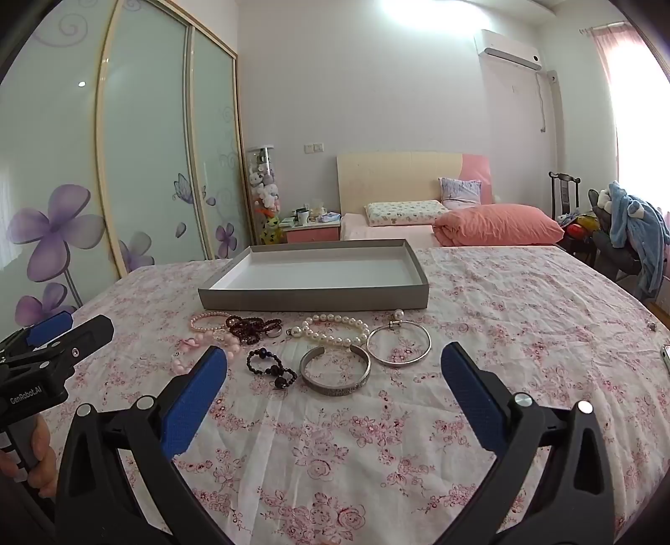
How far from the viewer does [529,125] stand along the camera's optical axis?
1892mm

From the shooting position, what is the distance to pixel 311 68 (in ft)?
6.156

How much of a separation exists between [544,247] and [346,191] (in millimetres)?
1921

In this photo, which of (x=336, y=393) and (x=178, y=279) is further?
(x=178, y=279)

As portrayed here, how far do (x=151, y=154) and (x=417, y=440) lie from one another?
1.570 metres

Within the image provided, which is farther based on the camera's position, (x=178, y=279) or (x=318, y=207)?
(x=318, y=207)

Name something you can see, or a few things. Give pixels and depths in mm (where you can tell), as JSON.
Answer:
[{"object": "wide silver cuff", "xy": [335, 371], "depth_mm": 236}, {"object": "empty grey tray", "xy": [314, 299], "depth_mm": 329}, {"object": "white pearl bracelet", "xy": [335, 330]}, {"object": "bed", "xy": [440, 222], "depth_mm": 1505}, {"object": "cloth-covered table", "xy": [524, 319], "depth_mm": 265}, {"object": "black bead bracelet", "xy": [270, 369]}]

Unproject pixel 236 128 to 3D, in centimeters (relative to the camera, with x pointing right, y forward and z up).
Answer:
(-91.9, 204.3, 135.3)

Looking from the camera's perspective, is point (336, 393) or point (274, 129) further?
point (274, 129)

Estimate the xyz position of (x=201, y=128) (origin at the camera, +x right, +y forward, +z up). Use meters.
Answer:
(-0.957, 1.470, 1.028)

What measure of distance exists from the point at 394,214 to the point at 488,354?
5.778 ft

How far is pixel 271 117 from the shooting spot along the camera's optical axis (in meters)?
2.075

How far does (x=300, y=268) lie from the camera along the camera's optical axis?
485 mm

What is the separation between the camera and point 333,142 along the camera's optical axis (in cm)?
216.1

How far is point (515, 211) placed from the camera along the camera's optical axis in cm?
115.9

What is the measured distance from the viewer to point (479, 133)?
6.610 ft

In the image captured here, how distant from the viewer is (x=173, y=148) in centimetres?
122.2

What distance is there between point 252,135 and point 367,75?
1.241 meters
